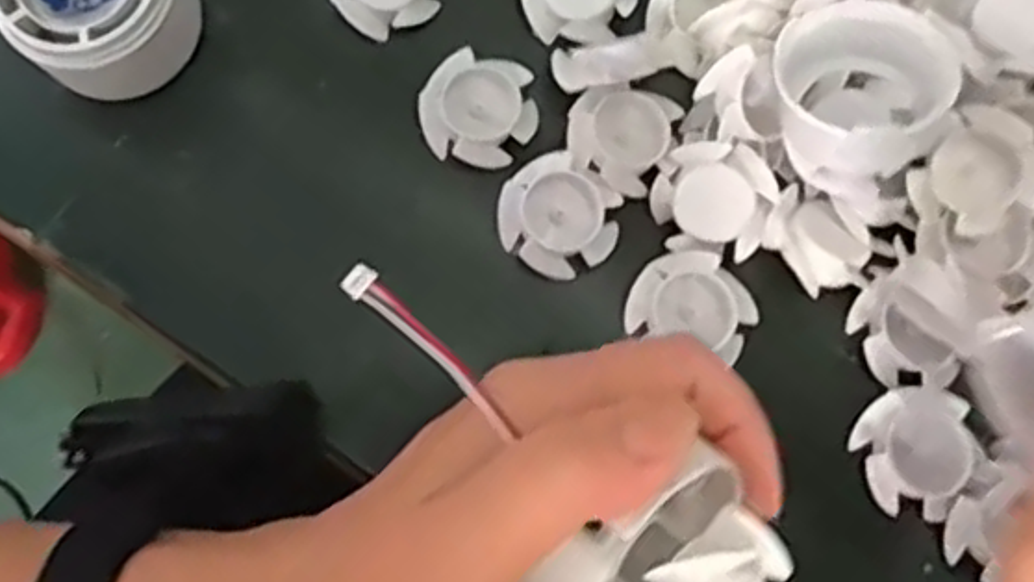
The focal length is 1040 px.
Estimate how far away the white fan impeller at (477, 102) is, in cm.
36.8
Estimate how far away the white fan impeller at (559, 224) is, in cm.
35.8
